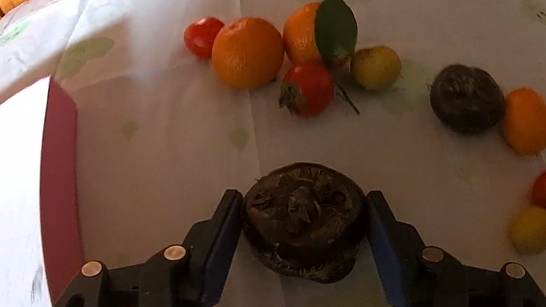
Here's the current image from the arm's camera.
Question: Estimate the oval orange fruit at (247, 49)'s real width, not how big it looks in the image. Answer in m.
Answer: Approximately 0.037 m.

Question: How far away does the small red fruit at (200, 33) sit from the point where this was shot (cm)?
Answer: 16.0 cm from the camera.

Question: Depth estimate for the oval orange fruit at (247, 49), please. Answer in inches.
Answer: Estimated at 5.5 in.

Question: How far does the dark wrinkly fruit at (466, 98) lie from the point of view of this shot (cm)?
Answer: I'd say 13.6 cm.

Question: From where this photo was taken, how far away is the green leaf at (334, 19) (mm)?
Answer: I'd say 139 mm.

